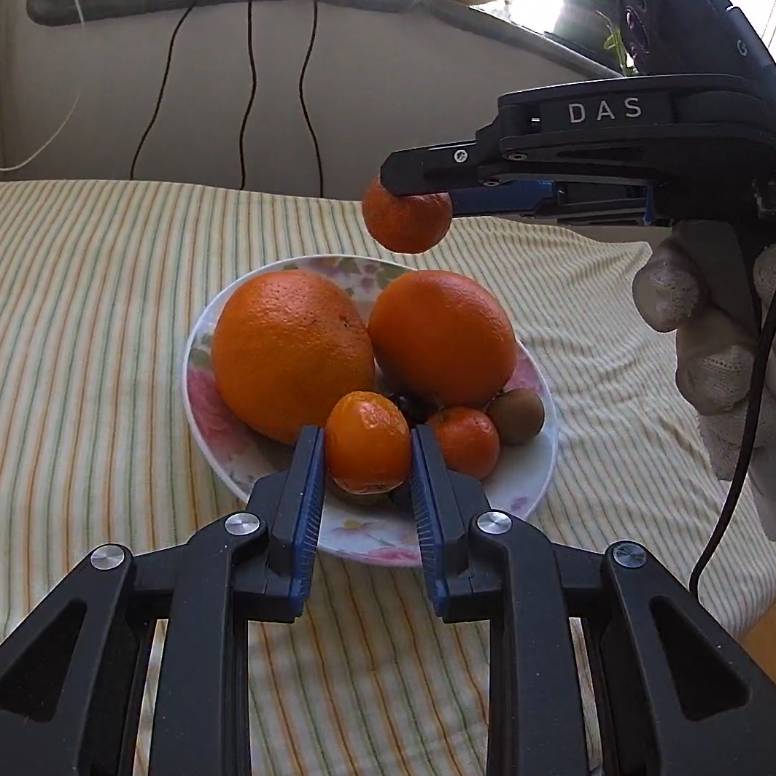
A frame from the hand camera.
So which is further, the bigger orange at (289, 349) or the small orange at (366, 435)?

the bigger orange

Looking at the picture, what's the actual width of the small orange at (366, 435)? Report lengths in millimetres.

roughly 22mm

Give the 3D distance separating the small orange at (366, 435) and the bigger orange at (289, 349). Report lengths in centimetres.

roughly 5.7cm

